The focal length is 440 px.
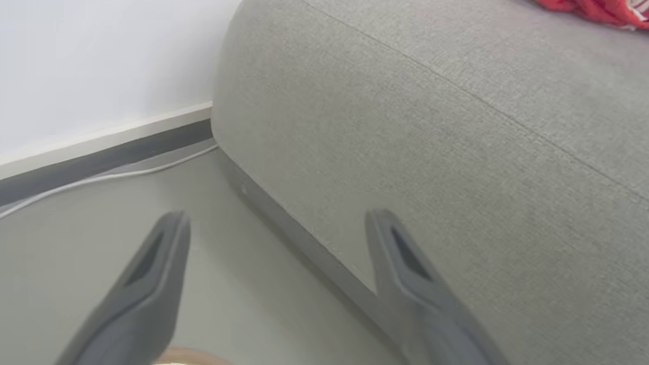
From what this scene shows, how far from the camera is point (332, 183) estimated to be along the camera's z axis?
1.484 ft

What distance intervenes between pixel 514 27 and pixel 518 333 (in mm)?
268

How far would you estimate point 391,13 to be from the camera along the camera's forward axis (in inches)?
16.42

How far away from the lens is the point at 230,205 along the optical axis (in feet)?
2.249

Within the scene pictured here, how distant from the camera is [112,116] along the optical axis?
648 mm

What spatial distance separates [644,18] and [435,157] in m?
0.267

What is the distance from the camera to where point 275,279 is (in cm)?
59.9

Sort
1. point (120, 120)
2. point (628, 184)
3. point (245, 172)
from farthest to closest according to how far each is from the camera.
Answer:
point (120, 120), point (245, 172), point (628, 184)

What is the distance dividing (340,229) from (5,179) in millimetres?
470

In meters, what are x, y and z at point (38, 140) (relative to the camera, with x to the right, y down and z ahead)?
(-0.399, -0.059, 0.580)

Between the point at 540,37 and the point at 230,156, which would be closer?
the point at 540,37

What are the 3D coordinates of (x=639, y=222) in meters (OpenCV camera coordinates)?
(0.205, 0.026, 0.297)

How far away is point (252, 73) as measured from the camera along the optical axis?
1.619 feet

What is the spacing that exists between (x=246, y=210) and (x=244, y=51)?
0.272m

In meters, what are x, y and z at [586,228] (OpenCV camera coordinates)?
(0.178, 0.031, 0.309)

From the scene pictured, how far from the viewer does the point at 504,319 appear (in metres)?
0.357

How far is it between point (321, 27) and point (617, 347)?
1.167 ft

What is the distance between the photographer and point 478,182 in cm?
34.7

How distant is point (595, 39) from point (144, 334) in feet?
1.545

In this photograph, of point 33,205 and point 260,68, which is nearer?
point 260,68

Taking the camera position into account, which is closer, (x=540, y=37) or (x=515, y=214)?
(x=515, y=214)

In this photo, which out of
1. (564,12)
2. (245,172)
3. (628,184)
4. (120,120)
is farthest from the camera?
(120,120)

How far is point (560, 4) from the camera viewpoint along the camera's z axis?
1.454 feet
